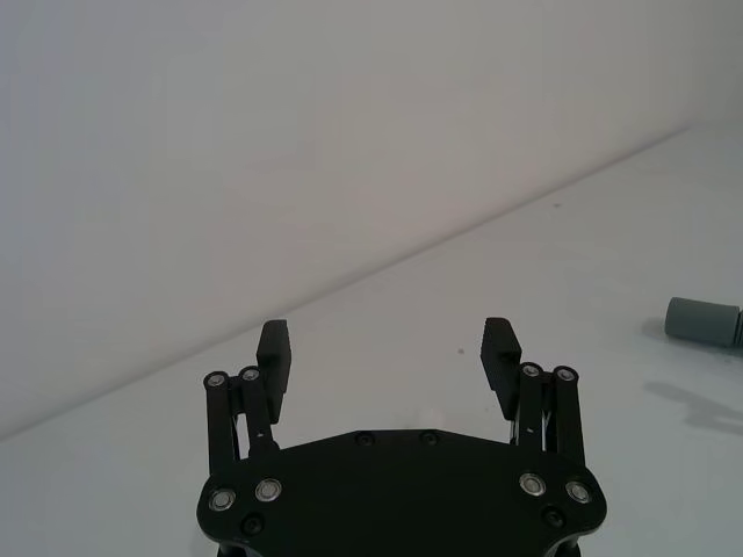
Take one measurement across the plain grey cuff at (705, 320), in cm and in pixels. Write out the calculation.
Actual span ≈ 3.1 cm
Edges: (702, 344), (708, 301)
Span in pixels = sqrt((708 - 702)^2 + (344 - 301)^2) = 43 px
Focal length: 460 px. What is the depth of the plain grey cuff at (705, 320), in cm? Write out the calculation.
Distance = focal length * actual span / span in pixels = 460 * 3.1 / 43 = 33.2 cm
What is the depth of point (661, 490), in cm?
24.9
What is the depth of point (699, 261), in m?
0.417
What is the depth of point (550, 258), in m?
0.477
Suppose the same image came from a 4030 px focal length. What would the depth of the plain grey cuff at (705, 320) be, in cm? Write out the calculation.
Distance = focal length * actual span / span in pixels = 4030 * 3.1 / 43 = 290.5 cm
